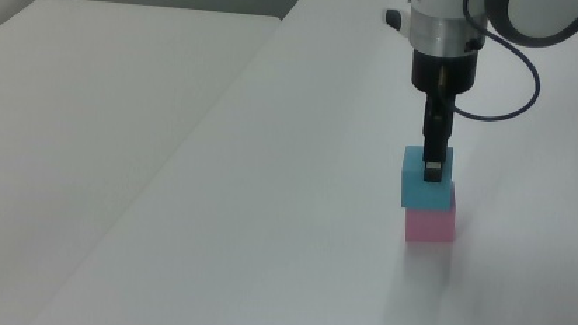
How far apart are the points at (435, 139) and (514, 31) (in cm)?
18.7
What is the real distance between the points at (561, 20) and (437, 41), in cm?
16.2
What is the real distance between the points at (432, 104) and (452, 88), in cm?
3.0
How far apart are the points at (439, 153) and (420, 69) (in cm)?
10.3
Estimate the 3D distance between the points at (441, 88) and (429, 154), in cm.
7.9
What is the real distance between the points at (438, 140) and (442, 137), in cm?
0.6
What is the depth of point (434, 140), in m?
1.003
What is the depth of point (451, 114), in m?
1.031
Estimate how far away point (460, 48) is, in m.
0.958
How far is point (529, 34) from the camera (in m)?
0.840
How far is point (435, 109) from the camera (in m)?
1.013
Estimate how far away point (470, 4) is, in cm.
93.0
